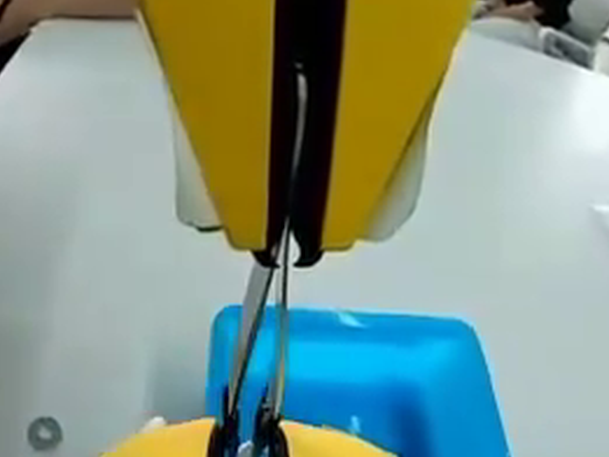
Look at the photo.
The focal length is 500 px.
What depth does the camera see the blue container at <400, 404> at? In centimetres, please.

around 23.9 centimetres

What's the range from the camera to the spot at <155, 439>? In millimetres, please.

around 92 millimetres

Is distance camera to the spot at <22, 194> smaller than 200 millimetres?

no

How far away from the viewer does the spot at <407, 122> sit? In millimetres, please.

around 54 millimetres

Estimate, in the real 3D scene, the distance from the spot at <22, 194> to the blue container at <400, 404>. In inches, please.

around 10.2 inches

